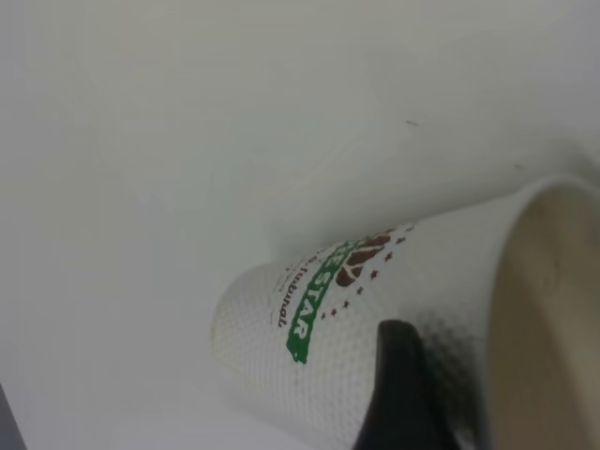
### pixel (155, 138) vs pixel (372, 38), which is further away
pixel (155, 138)

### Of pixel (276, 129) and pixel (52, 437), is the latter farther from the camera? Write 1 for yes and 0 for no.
1

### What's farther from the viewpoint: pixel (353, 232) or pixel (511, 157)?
pixel (353, 232)

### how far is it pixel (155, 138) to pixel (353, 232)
5.2 in

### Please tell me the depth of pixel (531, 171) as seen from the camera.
7.4 in

